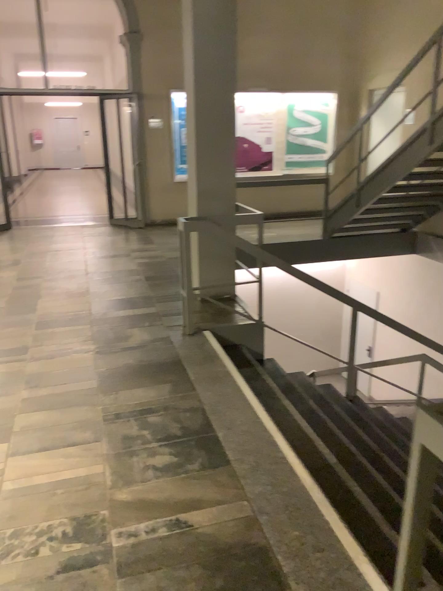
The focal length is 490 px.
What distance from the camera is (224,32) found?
399cm

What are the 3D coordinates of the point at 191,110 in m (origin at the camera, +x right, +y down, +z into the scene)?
(-0.26, -1.57, 4.30)

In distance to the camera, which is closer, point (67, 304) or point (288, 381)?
point (288, 381)

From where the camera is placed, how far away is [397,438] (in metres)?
3.60

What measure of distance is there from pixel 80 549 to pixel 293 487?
0.91m

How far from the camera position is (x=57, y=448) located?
2.44m

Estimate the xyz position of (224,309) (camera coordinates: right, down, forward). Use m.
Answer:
(0.03, 0.18, 4.34)

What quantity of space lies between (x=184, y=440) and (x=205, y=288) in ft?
6.77

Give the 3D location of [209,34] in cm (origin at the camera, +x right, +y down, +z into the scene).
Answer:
(-9, -208, 400)

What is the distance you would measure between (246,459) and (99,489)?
69 centimetres

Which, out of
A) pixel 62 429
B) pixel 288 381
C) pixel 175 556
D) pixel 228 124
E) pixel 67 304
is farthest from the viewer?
pixel 67 304

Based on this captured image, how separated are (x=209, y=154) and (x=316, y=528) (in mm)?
3226

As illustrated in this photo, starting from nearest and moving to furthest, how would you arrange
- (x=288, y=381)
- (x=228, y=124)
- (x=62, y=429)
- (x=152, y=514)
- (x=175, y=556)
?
(x=175, y=556)
(x=152, y=514)
(x=62, y=429)
(x=288, y=381)
(x=228, y=124)

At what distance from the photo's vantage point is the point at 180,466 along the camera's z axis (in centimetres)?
230

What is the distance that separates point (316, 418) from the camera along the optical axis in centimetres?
329

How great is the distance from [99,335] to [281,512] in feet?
7.38

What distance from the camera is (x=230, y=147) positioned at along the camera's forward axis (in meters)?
4.31

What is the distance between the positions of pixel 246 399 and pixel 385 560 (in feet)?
3.89

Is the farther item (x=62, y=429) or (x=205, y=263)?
(x=205, y=263)

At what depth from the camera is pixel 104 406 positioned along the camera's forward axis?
2814 millimetres

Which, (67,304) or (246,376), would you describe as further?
(67,304)

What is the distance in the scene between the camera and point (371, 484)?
2637mm

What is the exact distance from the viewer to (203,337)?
12.4ft
